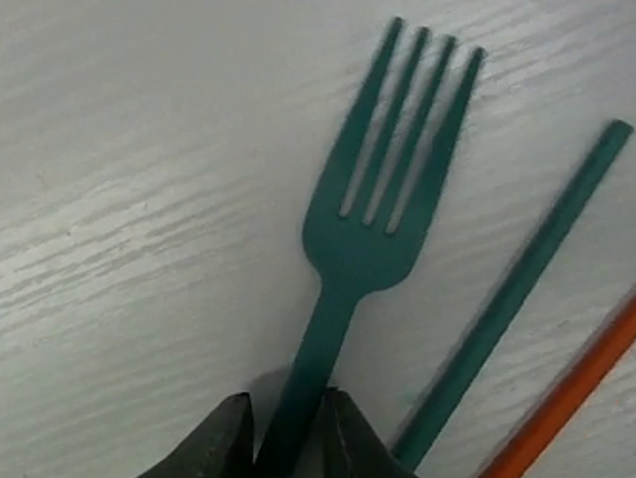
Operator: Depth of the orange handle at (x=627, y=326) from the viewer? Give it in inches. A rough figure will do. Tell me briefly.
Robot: It's about 6 inches away.
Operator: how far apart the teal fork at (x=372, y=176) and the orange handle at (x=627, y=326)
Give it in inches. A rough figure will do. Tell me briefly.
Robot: They're about 2 inches apart.
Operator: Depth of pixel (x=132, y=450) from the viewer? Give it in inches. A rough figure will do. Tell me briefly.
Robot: 6 inches.
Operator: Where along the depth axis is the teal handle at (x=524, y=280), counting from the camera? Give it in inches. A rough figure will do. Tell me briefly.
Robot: It's about 6 inches away.
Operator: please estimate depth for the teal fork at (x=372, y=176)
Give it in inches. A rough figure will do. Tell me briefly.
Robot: 6 inches from the camera.
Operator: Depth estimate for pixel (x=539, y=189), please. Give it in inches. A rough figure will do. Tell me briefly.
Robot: 6 inches or so.
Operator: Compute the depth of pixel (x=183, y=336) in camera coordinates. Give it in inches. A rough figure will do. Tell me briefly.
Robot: About 6 inches.
